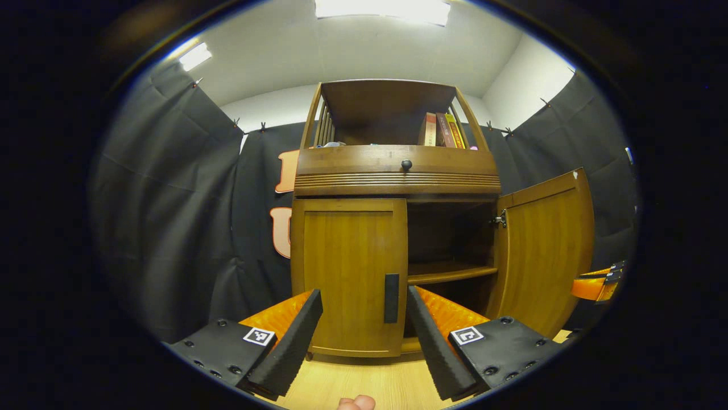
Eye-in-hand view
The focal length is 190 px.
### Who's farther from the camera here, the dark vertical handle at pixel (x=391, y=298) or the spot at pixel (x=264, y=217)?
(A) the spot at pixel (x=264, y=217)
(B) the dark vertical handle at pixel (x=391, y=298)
A

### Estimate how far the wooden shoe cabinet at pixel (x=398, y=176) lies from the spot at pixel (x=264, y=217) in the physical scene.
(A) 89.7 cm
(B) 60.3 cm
A

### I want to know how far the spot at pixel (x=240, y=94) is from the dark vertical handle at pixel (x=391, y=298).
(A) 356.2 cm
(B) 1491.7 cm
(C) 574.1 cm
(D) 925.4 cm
A

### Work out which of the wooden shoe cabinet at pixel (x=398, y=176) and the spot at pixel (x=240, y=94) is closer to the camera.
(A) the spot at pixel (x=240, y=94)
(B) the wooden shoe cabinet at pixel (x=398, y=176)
B

